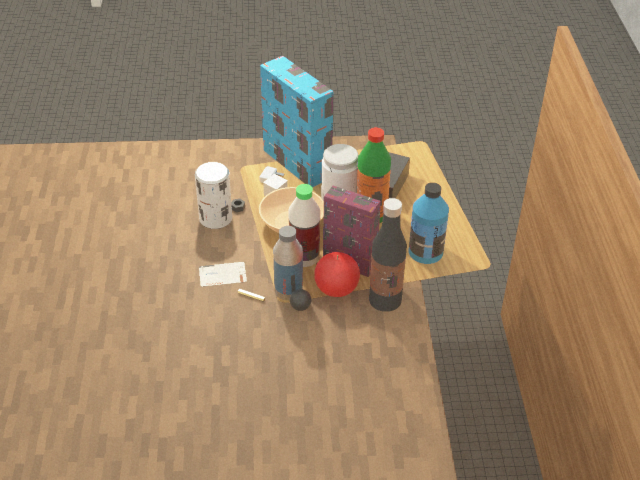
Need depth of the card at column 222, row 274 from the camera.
The card at column 222, row 274 is at a depth of 1.81 m.
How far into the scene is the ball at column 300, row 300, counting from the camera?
The ball at column 300, row 300 is at a depth of 1.71 m.
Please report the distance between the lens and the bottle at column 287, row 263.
The bottle at column 287, row 263 has a depth from the camera of 1.69 m.
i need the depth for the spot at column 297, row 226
The depth of the spot at column 297, row 226 is 1.76 m.
